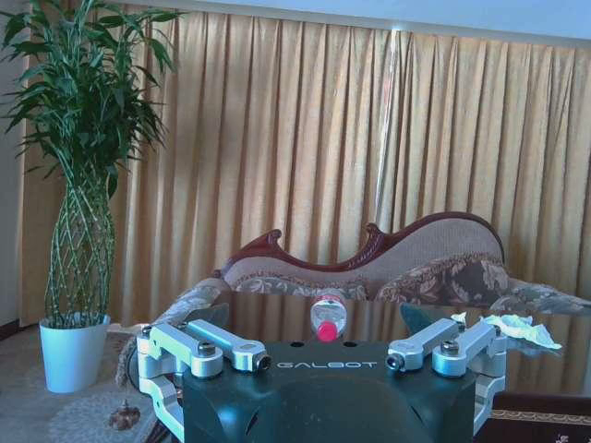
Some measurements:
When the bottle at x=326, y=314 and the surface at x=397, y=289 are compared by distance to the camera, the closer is the bottle at x=326, y=314.
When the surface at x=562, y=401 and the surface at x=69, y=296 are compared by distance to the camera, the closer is the surface at x=562, y=401.
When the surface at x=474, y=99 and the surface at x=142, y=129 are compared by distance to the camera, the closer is the surface at x=142, y=129.
